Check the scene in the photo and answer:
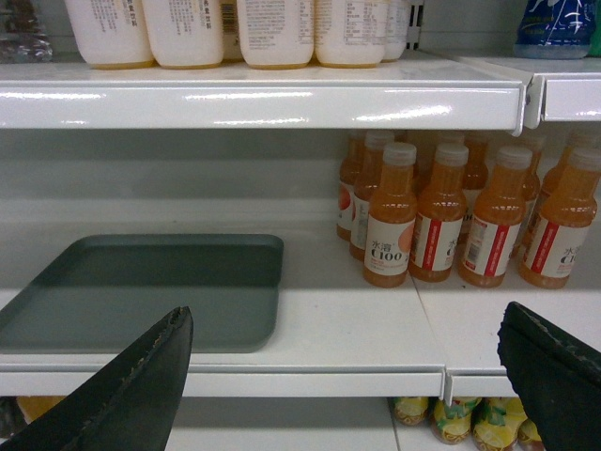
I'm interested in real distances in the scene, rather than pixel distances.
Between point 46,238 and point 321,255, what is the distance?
473 millimetres

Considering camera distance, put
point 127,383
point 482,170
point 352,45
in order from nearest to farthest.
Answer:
point 127,383
point 352,45
point 482,170

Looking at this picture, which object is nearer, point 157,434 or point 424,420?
point 157,434

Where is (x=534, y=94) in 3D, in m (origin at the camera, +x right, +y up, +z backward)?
(0.167, 0.101, -0.276)

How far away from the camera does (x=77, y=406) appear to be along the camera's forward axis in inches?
2.59

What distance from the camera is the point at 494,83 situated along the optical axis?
0.889 feet

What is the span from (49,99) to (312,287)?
1.216ft

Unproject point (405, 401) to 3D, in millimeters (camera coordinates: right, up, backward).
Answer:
(164, -285, -631)

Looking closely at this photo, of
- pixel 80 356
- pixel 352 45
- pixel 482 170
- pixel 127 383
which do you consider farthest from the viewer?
pixel 482 170

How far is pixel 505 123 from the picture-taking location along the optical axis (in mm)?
280

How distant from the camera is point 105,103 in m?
0.27

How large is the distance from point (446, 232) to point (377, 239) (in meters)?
0.09

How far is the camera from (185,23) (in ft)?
1.02

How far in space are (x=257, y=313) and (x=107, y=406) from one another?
42.2 centimetres

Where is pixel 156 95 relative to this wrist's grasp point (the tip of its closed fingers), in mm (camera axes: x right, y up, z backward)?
(-118, 121, -169)

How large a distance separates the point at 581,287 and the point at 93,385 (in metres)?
0.64

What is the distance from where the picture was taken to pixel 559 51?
399mm

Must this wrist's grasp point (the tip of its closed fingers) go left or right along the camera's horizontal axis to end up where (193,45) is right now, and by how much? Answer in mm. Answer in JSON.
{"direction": "left", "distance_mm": 106}

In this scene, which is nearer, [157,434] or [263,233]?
[157,434]

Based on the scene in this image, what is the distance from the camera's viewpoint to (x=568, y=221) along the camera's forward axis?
0.47 meters

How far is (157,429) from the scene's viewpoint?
83 millimetres

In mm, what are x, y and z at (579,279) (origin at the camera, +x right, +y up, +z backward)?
(403, -70, -554)

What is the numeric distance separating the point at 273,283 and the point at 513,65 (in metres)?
0.38

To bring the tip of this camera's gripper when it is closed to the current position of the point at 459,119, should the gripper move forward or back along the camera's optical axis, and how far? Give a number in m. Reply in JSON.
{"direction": "forward", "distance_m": 0.180}

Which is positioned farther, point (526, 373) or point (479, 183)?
point (479, 183)

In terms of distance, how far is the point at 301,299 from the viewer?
1.669 feet

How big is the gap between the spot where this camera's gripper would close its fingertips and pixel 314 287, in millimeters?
434
